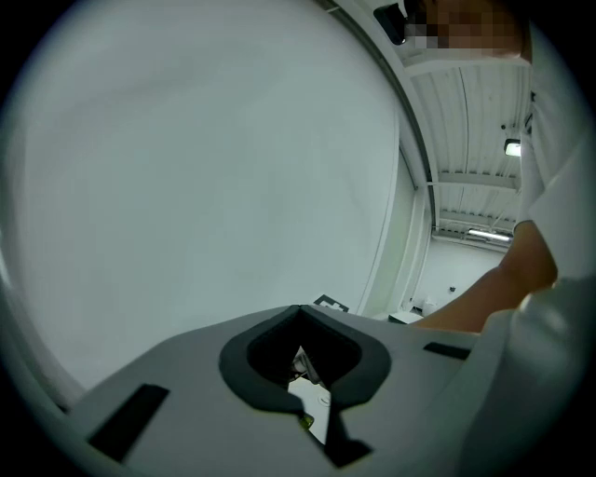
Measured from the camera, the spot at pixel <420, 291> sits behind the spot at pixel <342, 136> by 3291 millimeters.
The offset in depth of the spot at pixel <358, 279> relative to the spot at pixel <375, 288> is -680 millimeters.
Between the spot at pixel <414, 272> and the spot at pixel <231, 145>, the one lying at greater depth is the spot at pixel <414, 272>.
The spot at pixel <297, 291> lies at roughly 446 millimeters from the camera.
